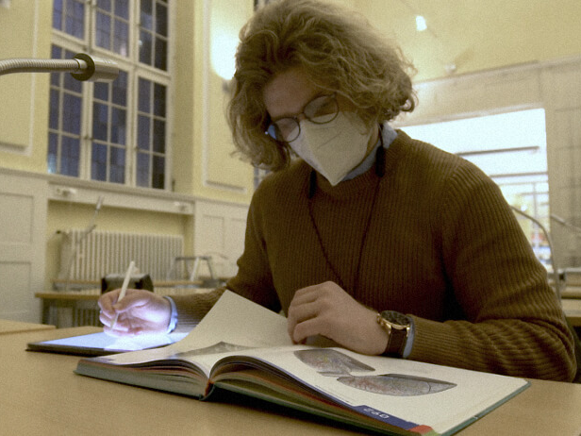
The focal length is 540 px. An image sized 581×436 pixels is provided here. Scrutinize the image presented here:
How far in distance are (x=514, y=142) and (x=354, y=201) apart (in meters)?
8.41

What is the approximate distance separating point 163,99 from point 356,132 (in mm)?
4702

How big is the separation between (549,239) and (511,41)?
17.9 feet

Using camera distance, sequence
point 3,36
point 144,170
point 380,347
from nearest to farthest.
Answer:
point 380,347 < point 3,36 < point 144,170

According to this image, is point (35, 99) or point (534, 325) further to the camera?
point (35, 99)

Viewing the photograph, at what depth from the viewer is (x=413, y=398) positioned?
1.71 ft

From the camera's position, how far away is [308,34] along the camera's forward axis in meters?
1.09

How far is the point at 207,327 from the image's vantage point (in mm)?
875

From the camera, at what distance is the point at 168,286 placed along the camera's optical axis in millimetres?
3607

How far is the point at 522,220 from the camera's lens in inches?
378

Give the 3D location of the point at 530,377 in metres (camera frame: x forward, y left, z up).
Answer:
(0.80, -0.36, -0.24)

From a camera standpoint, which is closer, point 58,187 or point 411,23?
point 58,187

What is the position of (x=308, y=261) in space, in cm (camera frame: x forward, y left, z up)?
(116, -4, -10)

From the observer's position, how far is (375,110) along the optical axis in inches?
44.4

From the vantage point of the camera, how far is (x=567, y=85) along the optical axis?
243 inches

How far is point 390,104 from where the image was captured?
1.14 m

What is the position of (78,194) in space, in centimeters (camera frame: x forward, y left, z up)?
(422, 166, 18)

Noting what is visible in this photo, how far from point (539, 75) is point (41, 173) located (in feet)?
18.2

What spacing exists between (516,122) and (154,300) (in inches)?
299

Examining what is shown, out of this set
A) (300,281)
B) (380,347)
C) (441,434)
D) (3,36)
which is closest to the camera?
(441,434)

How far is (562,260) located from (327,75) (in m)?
5.75

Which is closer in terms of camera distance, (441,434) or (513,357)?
(441,434)

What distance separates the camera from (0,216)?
3.73m
